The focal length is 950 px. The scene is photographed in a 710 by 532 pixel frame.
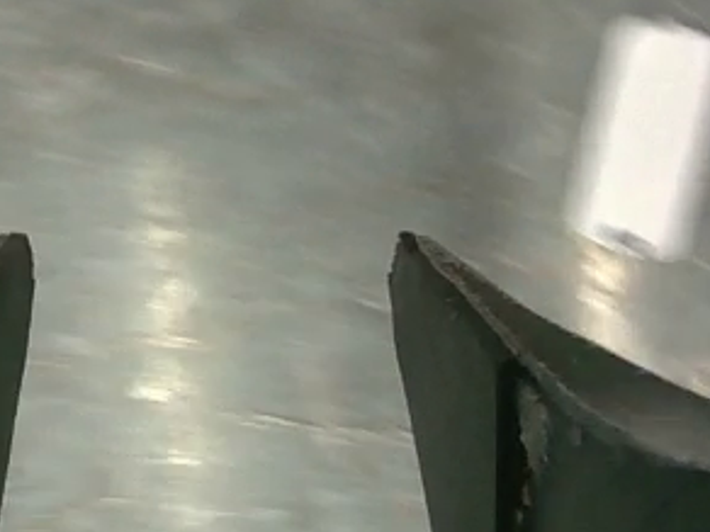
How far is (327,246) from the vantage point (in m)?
0.283

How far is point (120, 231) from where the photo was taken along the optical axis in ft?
0.950

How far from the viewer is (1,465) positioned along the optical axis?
0.415 feet

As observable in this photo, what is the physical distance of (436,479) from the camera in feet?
0.419

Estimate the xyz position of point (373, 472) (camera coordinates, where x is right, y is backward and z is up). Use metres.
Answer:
(0.004, -0.291, -0.060)

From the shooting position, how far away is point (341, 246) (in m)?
0.282

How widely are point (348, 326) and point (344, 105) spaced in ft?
0.212

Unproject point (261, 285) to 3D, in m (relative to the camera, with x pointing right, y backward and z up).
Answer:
(-0.029, -0.287, -0.006)

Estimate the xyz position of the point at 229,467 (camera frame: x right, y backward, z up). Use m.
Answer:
(-0.039, -0.296, -0.061)

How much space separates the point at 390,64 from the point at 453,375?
172 millimetres

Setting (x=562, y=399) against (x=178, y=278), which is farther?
(x=178, y=278)

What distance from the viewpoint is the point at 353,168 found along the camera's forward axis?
0.913 feet

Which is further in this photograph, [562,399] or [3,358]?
[3,358]

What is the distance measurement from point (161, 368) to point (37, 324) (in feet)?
0.142

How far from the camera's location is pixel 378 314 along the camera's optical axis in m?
0.284

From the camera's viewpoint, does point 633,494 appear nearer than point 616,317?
Yes

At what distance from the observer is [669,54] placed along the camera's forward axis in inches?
10.35

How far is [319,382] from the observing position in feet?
0.948

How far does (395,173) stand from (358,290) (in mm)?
36

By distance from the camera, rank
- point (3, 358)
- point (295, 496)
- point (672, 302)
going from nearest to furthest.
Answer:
point (3, 358) → point (672, 302) → point (295, 496)

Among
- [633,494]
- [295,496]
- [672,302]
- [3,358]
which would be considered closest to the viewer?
[633,494]

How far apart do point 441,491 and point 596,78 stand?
0.172 meters
